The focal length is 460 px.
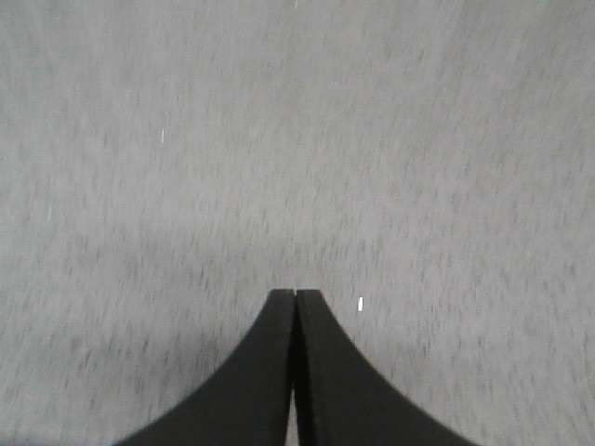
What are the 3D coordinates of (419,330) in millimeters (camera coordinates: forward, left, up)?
(293, -80, -75)

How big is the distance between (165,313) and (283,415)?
0.249 metres

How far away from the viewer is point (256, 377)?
74 mm

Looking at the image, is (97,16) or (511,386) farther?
(97,16)

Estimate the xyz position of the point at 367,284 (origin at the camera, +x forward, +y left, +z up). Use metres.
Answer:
(0.310, -0.050, -0.049)

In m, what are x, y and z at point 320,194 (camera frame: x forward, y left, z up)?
(0.352, -0.020, 0.014)

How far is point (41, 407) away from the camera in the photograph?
0.265 m

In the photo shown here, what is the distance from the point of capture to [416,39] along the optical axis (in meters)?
0.457

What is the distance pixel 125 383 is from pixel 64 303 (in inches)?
2.76

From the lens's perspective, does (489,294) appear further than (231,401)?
Yes

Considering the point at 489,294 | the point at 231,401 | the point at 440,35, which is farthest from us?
the point at 440,35

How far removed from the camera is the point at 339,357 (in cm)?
8.2

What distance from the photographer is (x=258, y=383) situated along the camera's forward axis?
0.238 feet

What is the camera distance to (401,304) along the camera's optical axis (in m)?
0.303

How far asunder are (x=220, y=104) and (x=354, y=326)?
0.742ft

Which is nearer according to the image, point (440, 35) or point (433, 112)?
point (433, 112)

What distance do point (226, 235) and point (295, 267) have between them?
5.6cm

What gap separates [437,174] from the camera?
0.365 m

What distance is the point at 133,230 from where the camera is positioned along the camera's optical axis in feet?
1.085

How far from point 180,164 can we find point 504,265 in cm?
25.2

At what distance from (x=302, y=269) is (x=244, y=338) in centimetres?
23.1

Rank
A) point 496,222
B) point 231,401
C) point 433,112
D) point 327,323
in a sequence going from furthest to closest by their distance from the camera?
point 433,112, point 496,222, point 327,323, point 231,401

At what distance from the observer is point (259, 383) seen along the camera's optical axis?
72 mm
